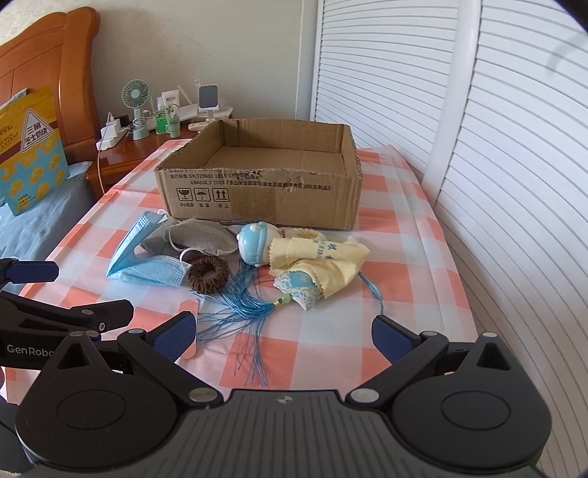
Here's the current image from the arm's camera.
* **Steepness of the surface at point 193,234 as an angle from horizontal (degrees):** 4°
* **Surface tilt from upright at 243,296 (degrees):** 84°
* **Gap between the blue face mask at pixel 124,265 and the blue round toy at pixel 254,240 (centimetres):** 5.4 cm
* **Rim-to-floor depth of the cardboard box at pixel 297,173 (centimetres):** 6.5 cm
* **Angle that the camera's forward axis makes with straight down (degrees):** 50°
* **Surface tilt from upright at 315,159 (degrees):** 89°
